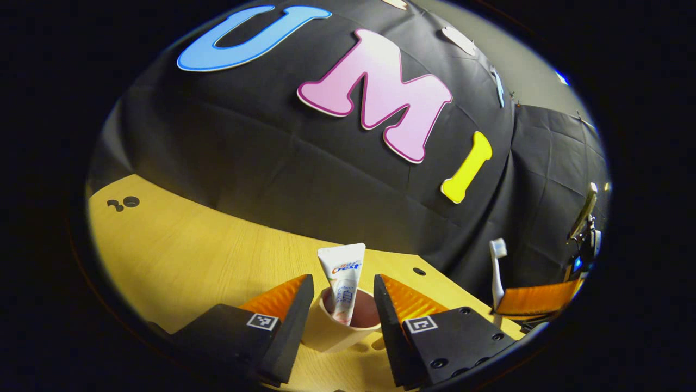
The surface at (340, 278) has a depth from the camera of 127 mm.
Comparing the surface at (339, 121) and the surface at (371, 275), the smaller distance from the camera belongs to the surface at (339, 121).
From the viewpoint of this photo, the surface at (225, 284) is 178 mm away.
Ranking the surface at (442, 285) and the surface at (253, 121) by depth, the farther comes out as the surface at (442, 285).
The surface at (486, 198) appears at a camera distance of 624 mm.
